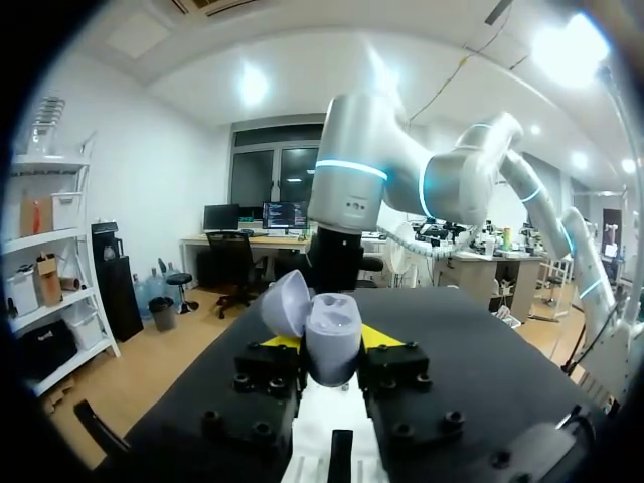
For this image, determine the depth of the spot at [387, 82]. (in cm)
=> 175.1
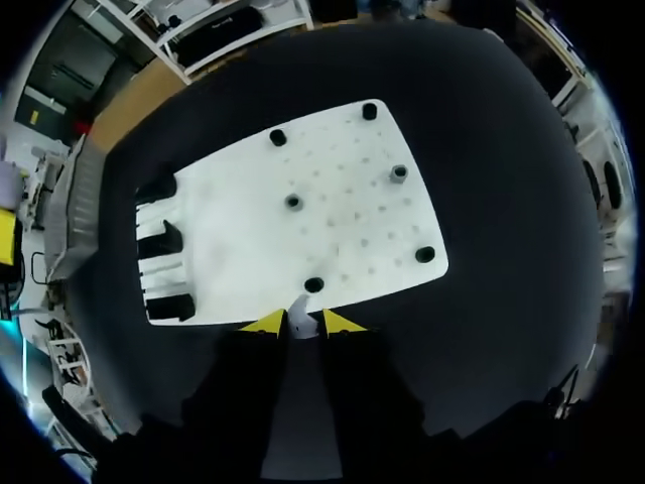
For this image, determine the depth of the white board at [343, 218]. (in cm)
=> 15.3
